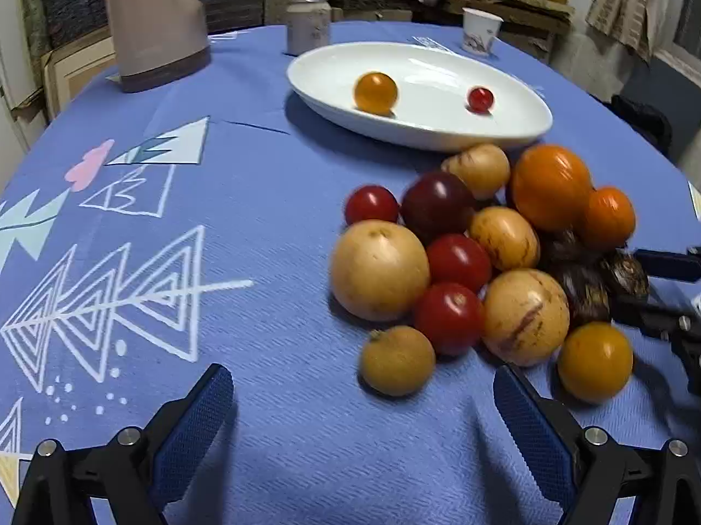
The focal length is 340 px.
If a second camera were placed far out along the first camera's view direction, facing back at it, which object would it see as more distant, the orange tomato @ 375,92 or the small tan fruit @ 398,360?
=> The small tan fruit
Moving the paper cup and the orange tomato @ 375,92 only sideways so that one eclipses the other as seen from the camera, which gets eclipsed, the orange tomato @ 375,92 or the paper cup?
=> The paper cup
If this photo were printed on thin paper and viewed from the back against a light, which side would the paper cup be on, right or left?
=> Left
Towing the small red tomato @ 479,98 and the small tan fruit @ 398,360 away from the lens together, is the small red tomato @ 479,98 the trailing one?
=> No
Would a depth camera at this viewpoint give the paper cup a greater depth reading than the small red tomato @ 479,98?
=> Yes
